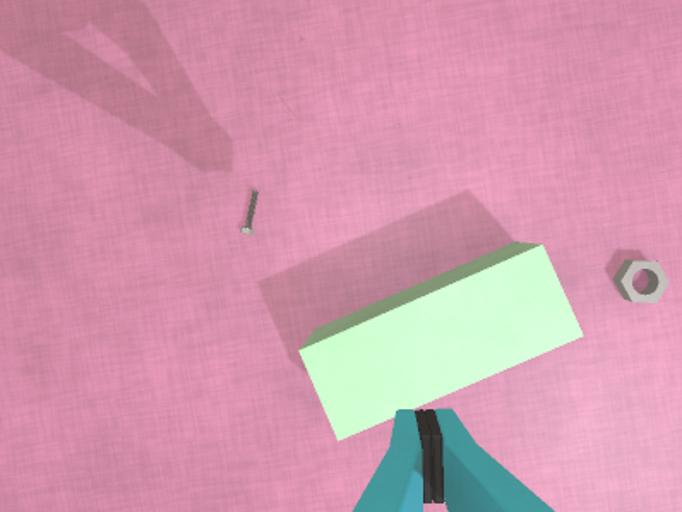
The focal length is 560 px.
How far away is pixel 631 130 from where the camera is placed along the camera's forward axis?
260 mm

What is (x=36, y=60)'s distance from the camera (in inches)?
11.20

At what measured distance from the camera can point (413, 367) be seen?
22.6 cm

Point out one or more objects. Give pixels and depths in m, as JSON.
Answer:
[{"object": "block", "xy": [439, 336], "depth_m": 0.225}, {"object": "nut", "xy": [653, 281], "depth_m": 0.257}, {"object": "bolt", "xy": [251, 214], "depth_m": 0.274}]

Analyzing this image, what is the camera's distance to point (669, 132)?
0.258m

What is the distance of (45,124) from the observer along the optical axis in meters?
0.286

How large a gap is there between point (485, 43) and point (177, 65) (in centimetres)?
15.4

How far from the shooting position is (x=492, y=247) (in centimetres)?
26.9

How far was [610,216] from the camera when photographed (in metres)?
0.263

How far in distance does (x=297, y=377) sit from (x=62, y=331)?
12.1cm

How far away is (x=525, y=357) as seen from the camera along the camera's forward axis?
222 millimetres

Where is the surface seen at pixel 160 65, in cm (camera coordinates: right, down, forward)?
(-9.0, -9.5, 27.9)

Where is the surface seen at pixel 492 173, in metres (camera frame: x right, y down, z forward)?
(0.074, -0.040, 0.267)
